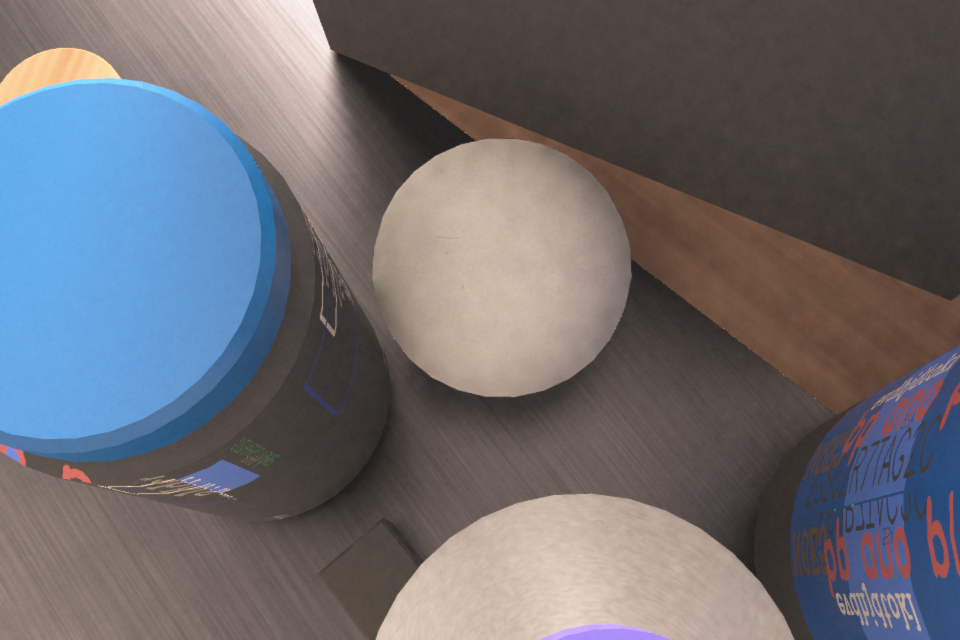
Find which of the block at (371, 575) and the jar at (173, 311) lies farther from the camera. Of the block at (371, 575) and the jar at (173, 311), the more remote from the camera is the block.
Find which of point (523, 522) and the ball at (501, 267) lies farther from the camera. Of point (523, 522) and the ball at (501, 267), the more remote from the camera is the ball at (501, 267).
Find which of point (359, 280) and point (275, 329) lies farther from the camera. Of point (359, 280) and point (275, 329), the more remote from the camera is point (359, 280).
Find which of point (675, 502) and point (181, 220) lies farther from the camera. Of point (675, 502) and point (181, 220), the more remote from the camera is point (675, 502).
Find which of point (722, 328) and point (559, 585) lies farther from the camera. Of point (722, 328) and point (559, 585), the more remote from the camera is point (722, 328).
In the actual world, the block at (371, 575) is how far from point (675, 502)? Use cm. The block at (371, 575) and point (675, 502) sit about 8.6cm from each other.
Estimate the real-world distance between the jar at (173, 311) and the ball at (501, 267). Use cm. Going straight from the jar at (173, 311) to the ball at (501, 267) covers 8.7cm.
